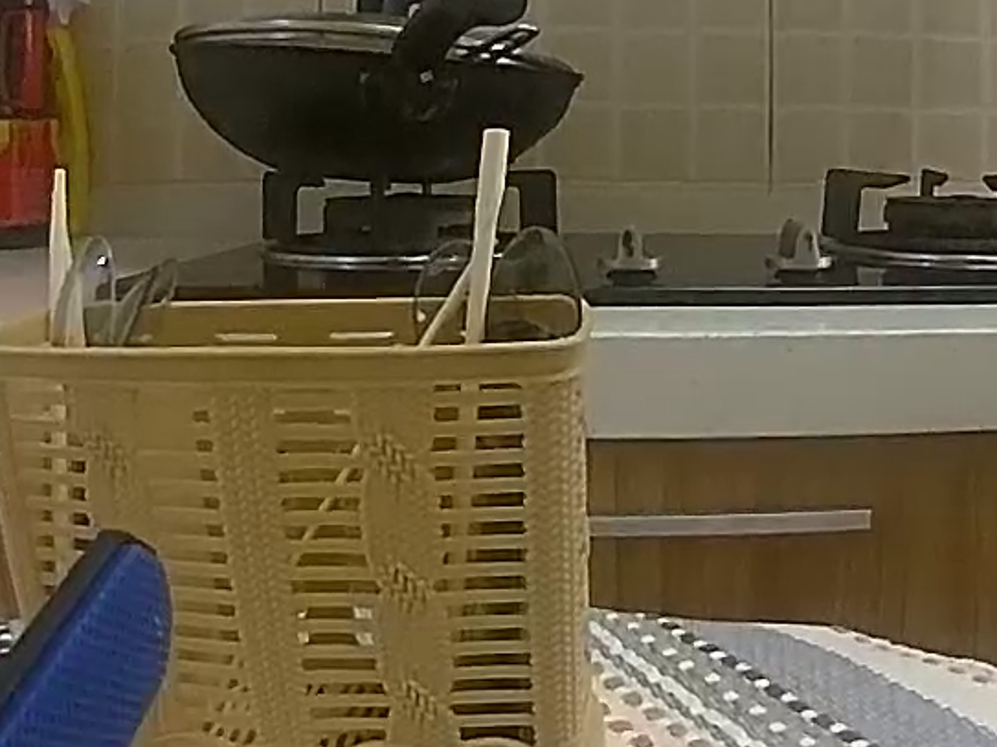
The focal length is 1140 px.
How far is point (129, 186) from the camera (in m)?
1.091
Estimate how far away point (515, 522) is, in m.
0.302
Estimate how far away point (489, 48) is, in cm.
71.7
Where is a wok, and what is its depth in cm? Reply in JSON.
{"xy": [390, 89], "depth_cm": 69.6}
